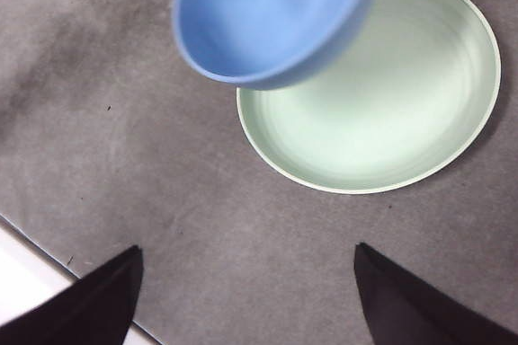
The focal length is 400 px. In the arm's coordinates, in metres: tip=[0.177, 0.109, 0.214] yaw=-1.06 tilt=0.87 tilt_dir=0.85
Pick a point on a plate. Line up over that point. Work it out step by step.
Plate: pixel (399, 105)
Going straight down, the gripper lands at: (347, 311)
Error right in the picture: about 0.056 m
Error up in the picture: about 0.152 m
Picture right, in the arm's axes = (cos(yaw), sin(yaw)) = (cos(-1.06), sin(-1.06)) = (0.489, -0.872)
Picture up, in the arm's axes = (-sin(yaw), cos(yaw)) = (0.872, 0.489)
Move = error right * picture right + error up * picture up = 0.056 * (0.489, -0.872) + 0.152 * (0.872, 0.489) = (0.160, 0.025) m
New position = tip + move = (0.177, 0.109) + (0.160, 0.025) = (0.337, 0.134) m
Length of the move = sqrt(0.160^2 + 0.025^2) = 0.162 m
Lined up before the move (within 0.02 m)? 0.162 >= 0.02, so no
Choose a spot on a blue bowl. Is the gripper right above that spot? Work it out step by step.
Blue bowl: pixel (263, 13)
Going straight down, the gripper lands at: (347, 311)
Error right in the picture: about -0.027 m
Error up in the picture: about 0.196 m
Picture right, in the arm's axes = (cos(yaw), sin(yaw)) = (cos(-1.06), sin(-1.06)) = (0.489, -0.872)
Picture up, in the arm's axes = (-sin(yaw), cos(yaw)) = (0.872, 0.489)
Move = error right * picture right + error up * picture up = -0.027 * (0.489, -0.872) + 0.196 * (0.872, 0.489) = (0.158, 0.119) m
New position = tip + move = (0.177, 0.109) + (0.158, 0.119) = (0.335, 0.228) m
Length of the move = sqrt(0.158^2 + 0.119^2) = 0.198 m
Lined up (within 0.02 m)? 0.198 >= 0.02, so no
